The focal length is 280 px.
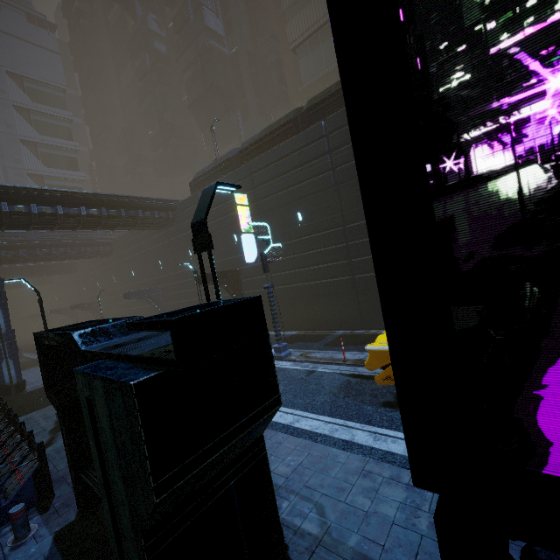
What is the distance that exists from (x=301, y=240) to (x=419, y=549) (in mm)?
14955

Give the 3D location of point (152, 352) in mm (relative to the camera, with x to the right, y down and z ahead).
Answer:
(-1330, 754, 2926)

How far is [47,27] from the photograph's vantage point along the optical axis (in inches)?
2136

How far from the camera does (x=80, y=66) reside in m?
61.5

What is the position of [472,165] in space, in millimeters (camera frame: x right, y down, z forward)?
(818, -484, 1187)

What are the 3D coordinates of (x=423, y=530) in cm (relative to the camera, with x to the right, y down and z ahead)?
(210, 365, 408)

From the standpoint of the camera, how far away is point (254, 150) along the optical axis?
1981 cm

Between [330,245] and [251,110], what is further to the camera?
[251,110]

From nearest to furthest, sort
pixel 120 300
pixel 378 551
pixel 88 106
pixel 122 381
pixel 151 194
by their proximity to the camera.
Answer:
pixel 122 381 → pixel 378 551 → pixel 120 300 → pixel 151 194 → pixel 88 106

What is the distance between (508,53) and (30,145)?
71.2 meters

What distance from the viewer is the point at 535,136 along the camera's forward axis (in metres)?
1.06

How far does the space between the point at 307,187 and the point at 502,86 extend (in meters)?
16.3

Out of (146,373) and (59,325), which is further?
(59,325)

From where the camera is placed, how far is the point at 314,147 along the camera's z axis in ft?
52.5

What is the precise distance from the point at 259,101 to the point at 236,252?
28264mm

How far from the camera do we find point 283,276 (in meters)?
18.7

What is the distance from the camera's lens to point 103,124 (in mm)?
59906

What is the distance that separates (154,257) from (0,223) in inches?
514

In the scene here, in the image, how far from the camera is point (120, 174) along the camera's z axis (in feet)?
201

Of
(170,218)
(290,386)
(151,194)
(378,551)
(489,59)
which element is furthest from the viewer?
(151,194)

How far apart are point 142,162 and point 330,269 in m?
51.1

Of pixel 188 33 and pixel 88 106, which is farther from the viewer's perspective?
pixel 88 106

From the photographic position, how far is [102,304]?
40.2 metres
